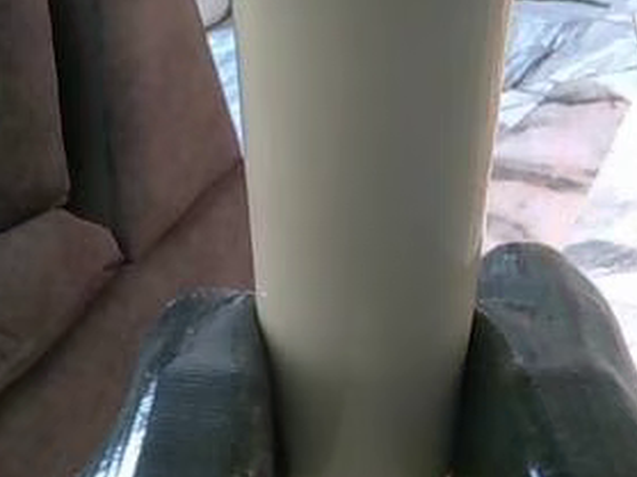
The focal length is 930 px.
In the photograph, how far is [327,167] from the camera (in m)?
0.072

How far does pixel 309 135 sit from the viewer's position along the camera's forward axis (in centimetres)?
7.2

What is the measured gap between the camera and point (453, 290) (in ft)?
0.263

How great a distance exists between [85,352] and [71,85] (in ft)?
0.722

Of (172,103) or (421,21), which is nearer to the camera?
(421,21)

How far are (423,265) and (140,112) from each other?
742 millimetres

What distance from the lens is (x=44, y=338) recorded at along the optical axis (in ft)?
2.281

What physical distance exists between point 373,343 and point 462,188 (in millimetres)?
15

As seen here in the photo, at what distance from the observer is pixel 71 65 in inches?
29.92

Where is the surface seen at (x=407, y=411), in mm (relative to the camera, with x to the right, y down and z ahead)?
(8, 16, 85)

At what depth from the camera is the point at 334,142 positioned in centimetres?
7.1

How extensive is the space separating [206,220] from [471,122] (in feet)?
2.586

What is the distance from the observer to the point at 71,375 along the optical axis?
71.6cm

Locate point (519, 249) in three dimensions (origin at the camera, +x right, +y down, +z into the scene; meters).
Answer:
(0.022, 0.001, 0.102)

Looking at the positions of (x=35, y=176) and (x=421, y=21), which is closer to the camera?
(x=421, y=21)

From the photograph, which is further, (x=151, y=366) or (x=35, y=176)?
(x=35, y=176)

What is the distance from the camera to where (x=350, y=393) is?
0.083m

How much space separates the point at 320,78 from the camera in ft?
0.227

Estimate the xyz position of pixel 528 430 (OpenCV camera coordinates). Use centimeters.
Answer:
(1.6, 1.5, 7.0)
